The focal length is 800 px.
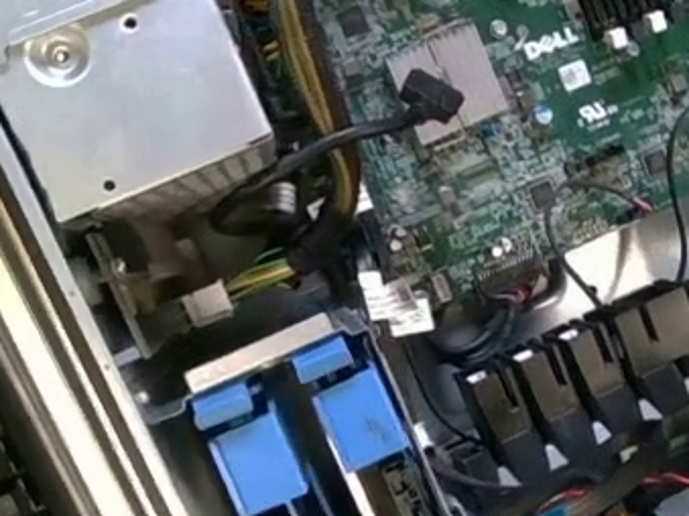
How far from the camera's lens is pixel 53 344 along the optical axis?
1.255ft

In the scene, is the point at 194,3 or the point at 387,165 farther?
the point at 387,165

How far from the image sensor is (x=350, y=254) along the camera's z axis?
325mm

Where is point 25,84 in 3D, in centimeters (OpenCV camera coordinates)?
(-8.3, -4.5, 21.8)

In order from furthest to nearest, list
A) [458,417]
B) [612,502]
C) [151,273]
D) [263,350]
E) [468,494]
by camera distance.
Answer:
[458,417] > [468,494] > [151,273] > [263,350] > [612,502]

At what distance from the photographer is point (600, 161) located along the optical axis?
0.375 meters

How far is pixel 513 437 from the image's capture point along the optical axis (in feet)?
0.996

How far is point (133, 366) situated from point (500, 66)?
0.762 ft

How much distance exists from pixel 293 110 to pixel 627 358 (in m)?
0.162

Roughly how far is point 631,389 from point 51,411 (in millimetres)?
264

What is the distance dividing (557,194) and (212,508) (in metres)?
0.217

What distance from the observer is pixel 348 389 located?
23.5cm

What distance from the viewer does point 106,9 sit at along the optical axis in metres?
0.218

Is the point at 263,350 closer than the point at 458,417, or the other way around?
the point at 263,350

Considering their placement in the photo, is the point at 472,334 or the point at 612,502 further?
the point at 472,334

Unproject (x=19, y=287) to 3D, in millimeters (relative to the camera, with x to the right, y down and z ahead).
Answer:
(-151, 14, 381)

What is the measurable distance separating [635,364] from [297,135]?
0.520ft

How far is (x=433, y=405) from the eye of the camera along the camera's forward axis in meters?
0.368

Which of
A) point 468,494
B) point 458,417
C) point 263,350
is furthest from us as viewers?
point 458,417

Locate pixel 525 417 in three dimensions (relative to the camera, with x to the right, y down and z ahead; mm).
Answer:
(71, 62, 305)

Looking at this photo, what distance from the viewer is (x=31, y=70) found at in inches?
8.57

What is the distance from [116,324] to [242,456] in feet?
0.176

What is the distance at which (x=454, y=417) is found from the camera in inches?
14.46
